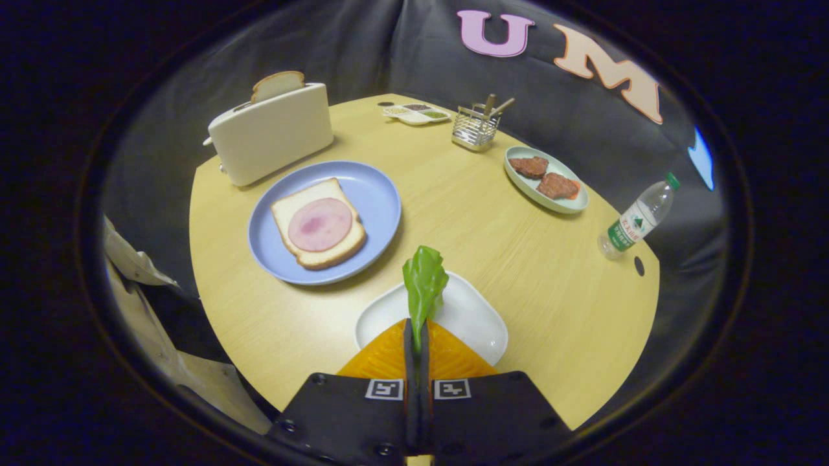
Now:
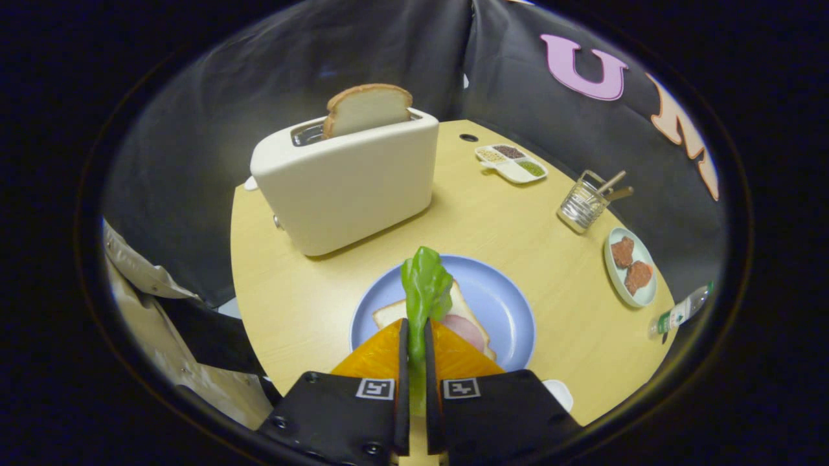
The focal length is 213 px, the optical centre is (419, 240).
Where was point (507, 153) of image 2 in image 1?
[414, 108]
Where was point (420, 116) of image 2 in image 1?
[311, 85]
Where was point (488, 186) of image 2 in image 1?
[389, 129]
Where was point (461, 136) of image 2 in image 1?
[379, 103]
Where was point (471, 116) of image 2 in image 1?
[395, 90]
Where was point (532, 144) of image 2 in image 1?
[446, 102]
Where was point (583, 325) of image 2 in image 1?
[482, 220]
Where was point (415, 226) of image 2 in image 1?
[319, 160]
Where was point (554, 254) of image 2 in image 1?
[443, 166]
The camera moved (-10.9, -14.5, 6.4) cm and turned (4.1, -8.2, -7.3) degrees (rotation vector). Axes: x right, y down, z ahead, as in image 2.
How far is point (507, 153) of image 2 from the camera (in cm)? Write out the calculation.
In image 1: (414, 108)
Lens distortion: too large to triangulate
Depth by eye ≈ 46.2 cm
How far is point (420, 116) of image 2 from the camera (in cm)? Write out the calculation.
In image 1: (311, 85)
Lens distortion: too large to triangulate
Depth by eye ≈ 20.4 cm
